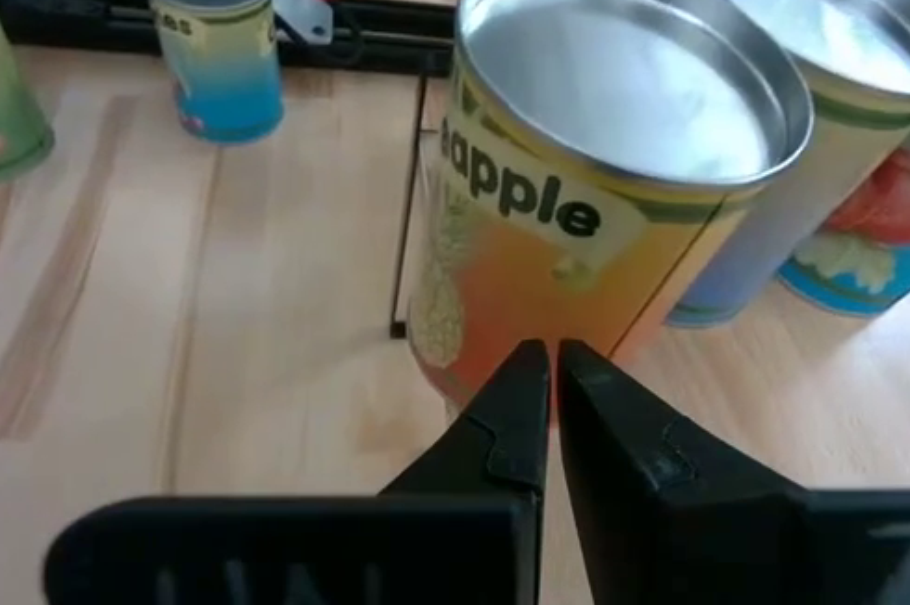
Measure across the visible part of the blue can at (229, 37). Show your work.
Actual size ~ 6.4 cm
Opposite edges: (165, 55), (274, 26)
Size in the image = sqrt((274 - 165)**2 + (55 - 26)**2) = 113 px
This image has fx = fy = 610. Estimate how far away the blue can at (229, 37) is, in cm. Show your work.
Distance from the camera = focal length * actual size / size in the image = 610 * 6.4 / 113 = 34.5 cm
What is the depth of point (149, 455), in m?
0.277
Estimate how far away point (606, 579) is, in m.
0.077
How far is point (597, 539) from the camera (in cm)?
8.0
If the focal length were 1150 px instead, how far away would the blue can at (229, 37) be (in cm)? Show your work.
Distance from the camera = focal length * actual size / size in the image = 1150 * 6.4 / 113 = 65.1 cm
